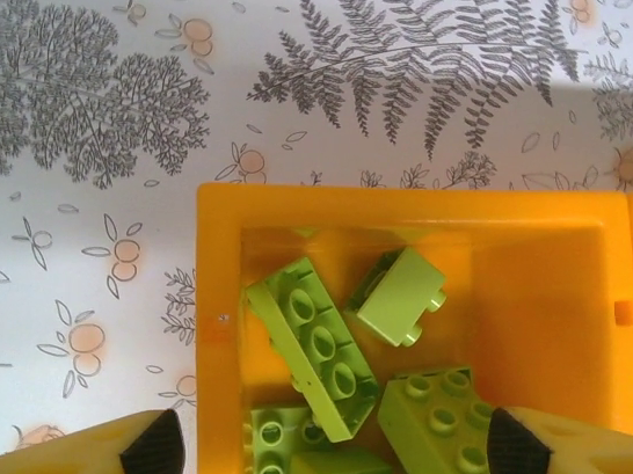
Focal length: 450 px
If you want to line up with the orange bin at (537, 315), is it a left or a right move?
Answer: right
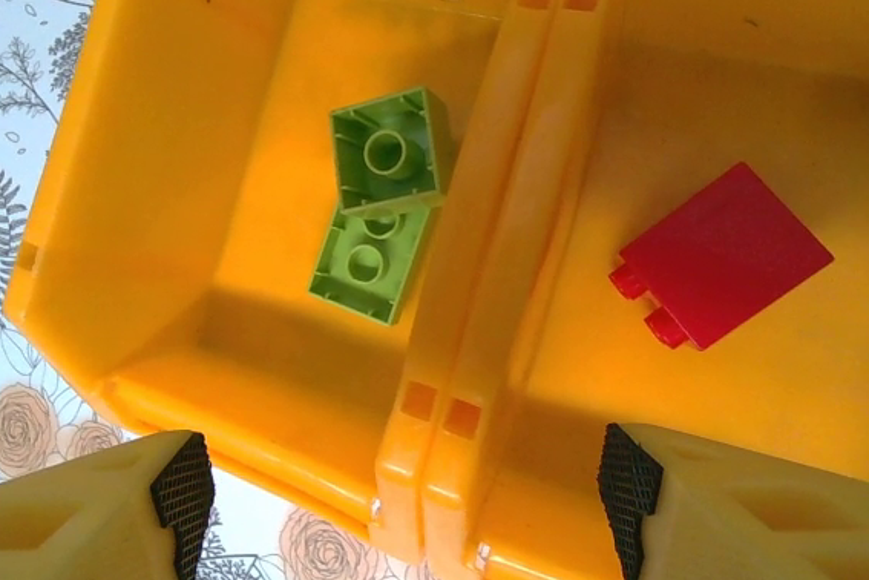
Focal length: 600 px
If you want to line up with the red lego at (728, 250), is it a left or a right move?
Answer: right
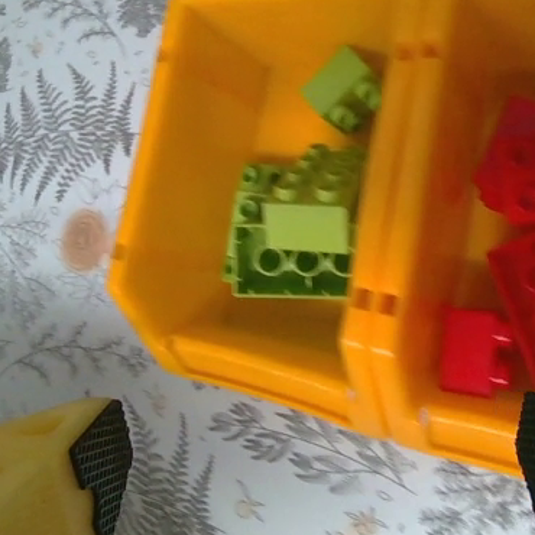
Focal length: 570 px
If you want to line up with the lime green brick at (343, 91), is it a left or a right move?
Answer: right
